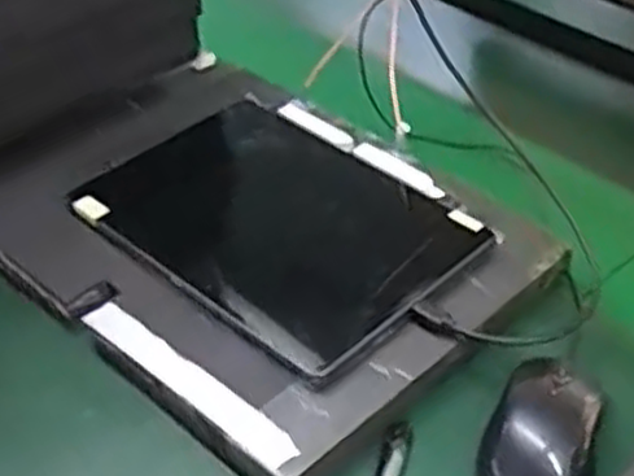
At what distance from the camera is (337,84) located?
29.73 inches

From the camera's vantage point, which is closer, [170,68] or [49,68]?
[49,68]

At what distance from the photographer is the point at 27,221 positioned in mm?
651

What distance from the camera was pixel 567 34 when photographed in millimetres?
956

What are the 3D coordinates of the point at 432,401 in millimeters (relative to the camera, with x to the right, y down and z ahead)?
(69, 98, 556)

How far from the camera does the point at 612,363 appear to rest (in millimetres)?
583

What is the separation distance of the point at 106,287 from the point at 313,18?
0.590 meters

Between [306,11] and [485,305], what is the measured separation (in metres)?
0.613

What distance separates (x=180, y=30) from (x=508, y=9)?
394mm

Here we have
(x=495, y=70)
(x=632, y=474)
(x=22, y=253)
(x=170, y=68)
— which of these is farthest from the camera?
(x=495, y=70)

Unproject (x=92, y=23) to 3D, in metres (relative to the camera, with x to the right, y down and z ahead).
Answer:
(-0.153, -0.147, 0.664)

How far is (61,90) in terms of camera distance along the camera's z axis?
0.681m

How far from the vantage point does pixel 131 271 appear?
60.6 centimetres

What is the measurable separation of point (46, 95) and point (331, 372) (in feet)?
0.978

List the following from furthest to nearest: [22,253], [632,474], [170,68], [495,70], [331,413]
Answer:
[495,70]
[170,68]
[22,253]
[331,413]
[632,474]

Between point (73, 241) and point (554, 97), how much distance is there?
21.56 inches

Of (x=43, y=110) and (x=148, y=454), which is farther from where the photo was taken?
(x=43, y=110)

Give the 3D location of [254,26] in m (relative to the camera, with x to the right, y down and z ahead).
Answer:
(-0.070, -0.242, 1.086)

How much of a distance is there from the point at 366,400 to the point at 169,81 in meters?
0.359

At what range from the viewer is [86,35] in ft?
2.161

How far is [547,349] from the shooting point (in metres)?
0.559

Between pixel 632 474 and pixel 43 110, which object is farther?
pixel 43 110

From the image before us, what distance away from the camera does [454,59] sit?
965 mm
